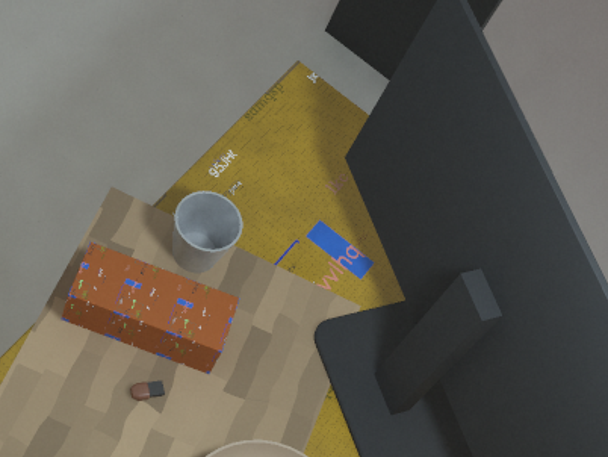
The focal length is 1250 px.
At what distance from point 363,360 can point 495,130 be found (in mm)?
400

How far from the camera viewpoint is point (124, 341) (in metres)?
1.433

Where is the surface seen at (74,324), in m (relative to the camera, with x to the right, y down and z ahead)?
(-0.263, 0.110, 1.430)

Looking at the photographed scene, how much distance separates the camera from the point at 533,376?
1.237m

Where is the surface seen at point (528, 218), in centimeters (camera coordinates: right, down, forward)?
(21.5, -0.9, 119.5)

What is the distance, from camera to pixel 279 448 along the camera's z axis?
1.382 metres

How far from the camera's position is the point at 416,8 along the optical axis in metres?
2.774

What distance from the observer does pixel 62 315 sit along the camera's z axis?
1.419 meters

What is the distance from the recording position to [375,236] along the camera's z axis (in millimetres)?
1610

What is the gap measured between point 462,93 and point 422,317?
287mm

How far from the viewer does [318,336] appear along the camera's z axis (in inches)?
59.17

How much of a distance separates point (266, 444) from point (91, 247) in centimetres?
29.6

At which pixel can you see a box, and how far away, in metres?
[150, 307], 1.394 metres

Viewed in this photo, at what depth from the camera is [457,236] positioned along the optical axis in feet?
4.327
